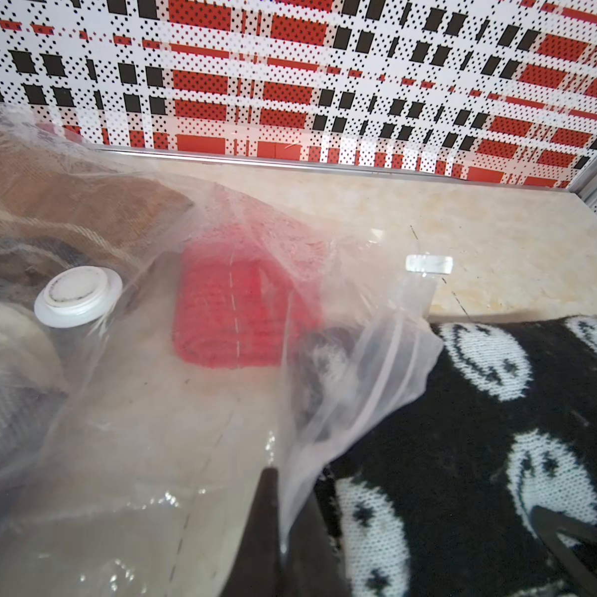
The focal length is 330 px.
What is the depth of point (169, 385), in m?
0.246
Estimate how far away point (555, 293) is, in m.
0.412
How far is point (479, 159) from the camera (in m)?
0.570
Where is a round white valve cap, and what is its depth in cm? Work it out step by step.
Position in the image: (78, 297)
Edge pixels: (69, 269), (86, 322)
Apparent size = √((86 − 69)² + (322 − 269)²) = 56 px
True size ≈ 3.9 cm
Distance from the camera = focal length × true size ÷ apparent size = 330 × 3.9 ÷ 56 = 23.0 cm
